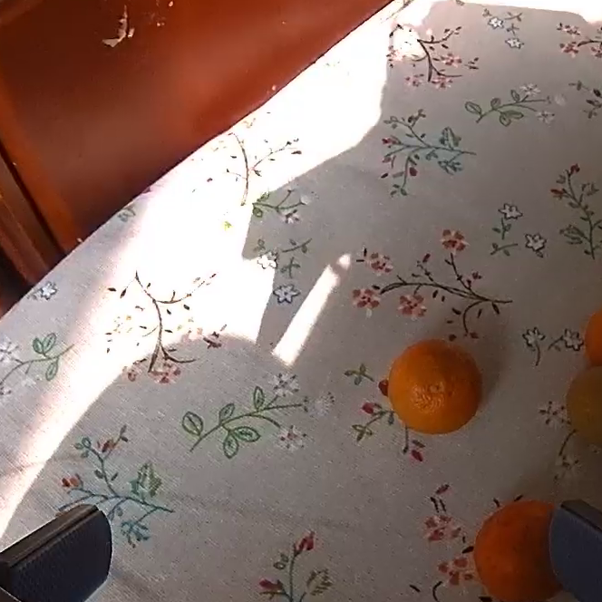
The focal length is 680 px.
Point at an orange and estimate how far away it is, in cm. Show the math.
Position in the image: (433, 384)
Opposite edges: (387, 387), (480, 387)
Span in the image = 480 − 387 = 93 px
Real span ≈ 3.1 cm
Depth = focal length × real span / span in the image = 680 × 3.1 / 93 = 22.7 cm
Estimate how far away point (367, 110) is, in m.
0.32
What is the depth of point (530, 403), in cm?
23.4
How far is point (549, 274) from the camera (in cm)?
26.2
